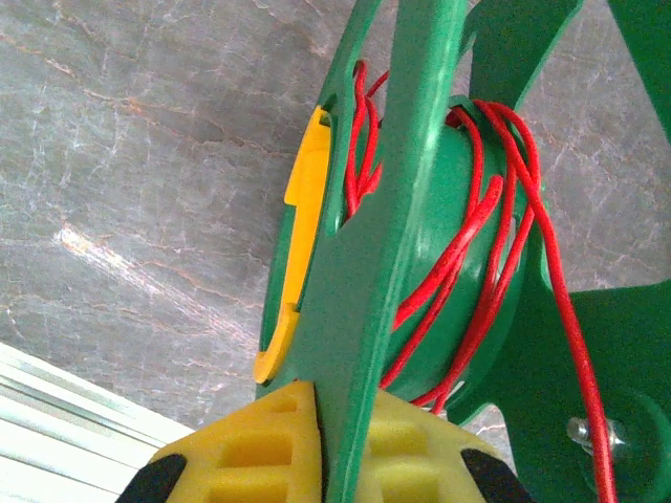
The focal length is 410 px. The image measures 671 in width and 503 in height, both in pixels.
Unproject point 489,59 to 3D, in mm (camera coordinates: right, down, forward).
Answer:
(60, -73, 155)

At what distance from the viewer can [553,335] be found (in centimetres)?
12.1

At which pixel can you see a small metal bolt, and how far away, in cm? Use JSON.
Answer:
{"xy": [589, 430], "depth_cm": 10.1}

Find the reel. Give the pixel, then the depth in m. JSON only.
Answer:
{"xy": [419, 157], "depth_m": 0.051}

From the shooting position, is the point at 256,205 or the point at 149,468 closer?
the point at 149,468

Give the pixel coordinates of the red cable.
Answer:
(464, 236)

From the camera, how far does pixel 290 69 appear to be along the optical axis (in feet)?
0.88

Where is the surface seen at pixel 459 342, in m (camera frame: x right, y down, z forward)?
(0.042, 0.029, 0.132)

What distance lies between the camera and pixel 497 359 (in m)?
0.14

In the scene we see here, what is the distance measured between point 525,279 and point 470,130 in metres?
0.05

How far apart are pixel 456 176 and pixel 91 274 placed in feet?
0.84

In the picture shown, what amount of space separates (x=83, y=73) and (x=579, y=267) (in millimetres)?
428

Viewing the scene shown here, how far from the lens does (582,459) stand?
0.11 meters

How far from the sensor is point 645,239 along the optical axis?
0.40 metres

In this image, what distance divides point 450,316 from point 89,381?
11.47 inches

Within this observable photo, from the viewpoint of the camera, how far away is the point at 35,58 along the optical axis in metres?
0.23

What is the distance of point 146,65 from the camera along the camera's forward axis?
0.814 feet

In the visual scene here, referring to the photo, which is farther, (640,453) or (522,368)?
(522,368)

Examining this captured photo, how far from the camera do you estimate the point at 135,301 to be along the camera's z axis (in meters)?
0.29

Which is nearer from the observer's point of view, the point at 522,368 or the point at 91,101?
the point at 522,368
